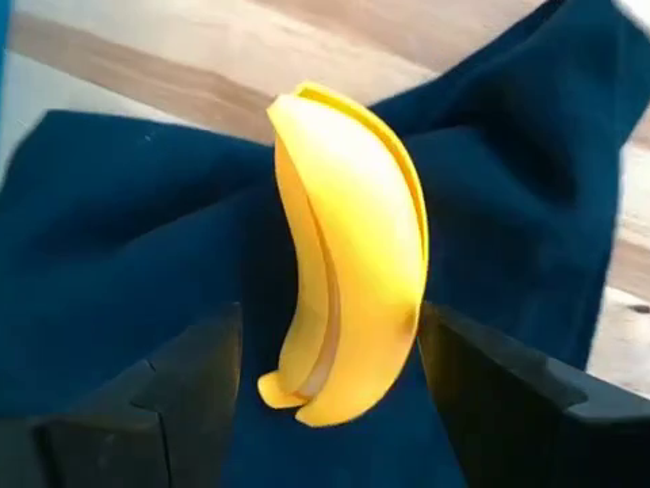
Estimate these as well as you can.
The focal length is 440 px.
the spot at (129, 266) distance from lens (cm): 13.6
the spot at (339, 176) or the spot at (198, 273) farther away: spot at (198, 273)
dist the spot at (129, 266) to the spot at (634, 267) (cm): 16.4
